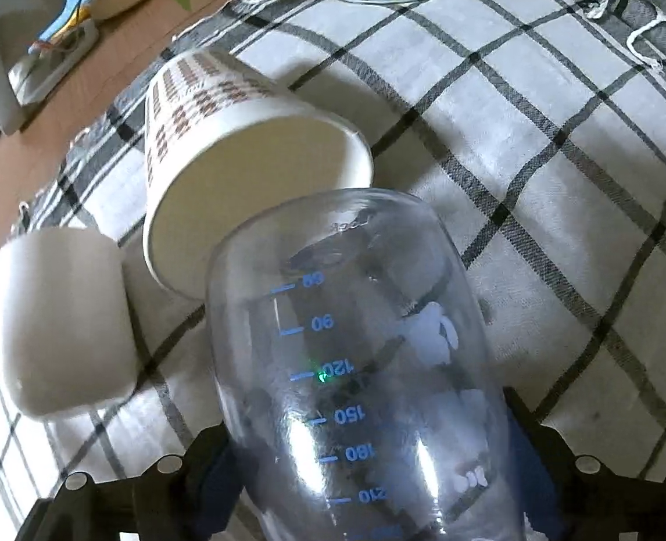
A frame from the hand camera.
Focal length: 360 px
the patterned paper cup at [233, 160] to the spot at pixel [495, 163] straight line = 10.4 cm.
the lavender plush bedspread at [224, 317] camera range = No lavender plush bedspread visible.
